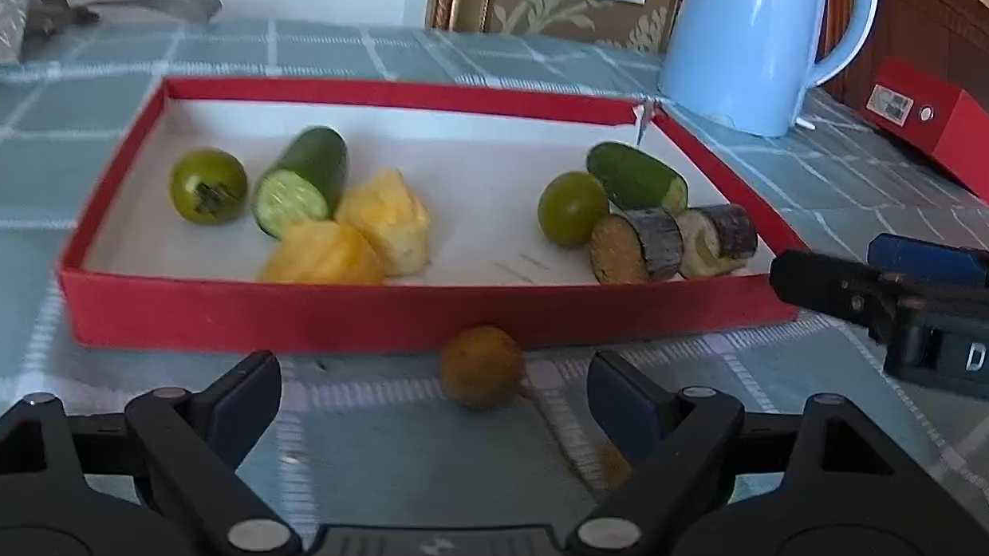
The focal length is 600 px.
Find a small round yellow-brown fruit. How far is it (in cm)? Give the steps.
Location: (483, 364)
Edge pixels: (441, 367), (523, 367)
Apparent size = 523 - 441 = 82 px
Real size ~ 2.7 cm
Distance from the camera = focal length * real size / apparent size = 600 * 2.7 / 82 = 19.8 cm
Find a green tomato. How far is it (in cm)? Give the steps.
Location: (209, 180)
Edge pixels: (208, 148), (208, 224)
Apparent size = 224 - 148 = 76 px
Real size ~ 3.2 cm
Distance from the camera = focal length * real size / apparent size = 600 * 3.2 / 76 = 25.3 cm
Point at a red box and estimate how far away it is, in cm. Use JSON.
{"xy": [913, 104], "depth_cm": 56.6}
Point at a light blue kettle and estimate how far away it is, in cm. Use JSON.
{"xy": [741, 65], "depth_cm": 49.5}
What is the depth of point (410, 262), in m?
0.235
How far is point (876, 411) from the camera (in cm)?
20.4
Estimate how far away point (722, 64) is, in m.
0.504
